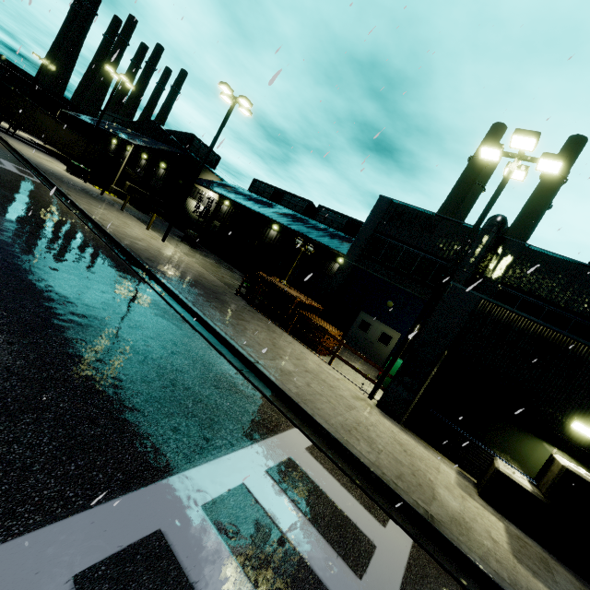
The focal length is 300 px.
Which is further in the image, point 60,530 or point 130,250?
point 130,250

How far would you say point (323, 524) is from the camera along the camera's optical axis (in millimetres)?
4430

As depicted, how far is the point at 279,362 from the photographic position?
364 inches

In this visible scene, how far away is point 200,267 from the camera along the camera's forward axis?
17.3 meters

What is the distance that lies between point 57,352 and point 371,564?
579 cm

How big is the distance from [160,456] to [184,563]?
4.43 feet

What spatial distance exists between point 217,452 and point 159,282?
24.9 feet

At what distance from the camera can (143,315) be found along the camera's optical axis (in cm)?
782

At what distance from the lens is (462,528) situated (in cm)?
587

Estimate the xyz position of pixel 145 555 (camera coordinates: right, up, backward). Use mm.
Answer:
(-1452, -2524, -2859)

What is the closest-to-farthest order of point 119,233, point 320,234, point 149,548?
point 149,548 < point 119,233 < point 320,234

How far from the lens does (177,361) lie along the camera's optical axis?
21.5 feet

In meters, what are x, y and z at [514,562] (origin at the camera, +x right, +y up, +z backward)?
(4.27, -5.21, -5.73)

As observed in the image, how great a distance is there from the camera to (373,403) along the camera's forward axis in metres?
10.6

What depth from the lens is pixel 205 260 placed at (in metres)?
22.1

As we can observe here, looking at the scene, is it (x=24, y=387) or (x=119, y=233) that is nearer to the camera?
(x=24, y=387)

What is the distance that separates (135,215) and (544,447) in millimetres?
28411

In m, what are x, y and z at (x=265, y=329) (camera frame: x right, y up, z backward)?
(-1.19, -1.42, -12.13)

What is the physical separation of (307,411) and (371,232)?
51.7 feet

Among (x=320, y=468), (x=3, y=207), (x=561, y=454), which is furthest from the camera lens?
(x=3, y=207)

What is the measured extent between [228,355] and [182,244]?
17.9 meters

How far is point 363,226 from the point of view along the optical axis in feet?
67.6

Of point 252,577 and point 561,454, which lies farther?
point 561,454
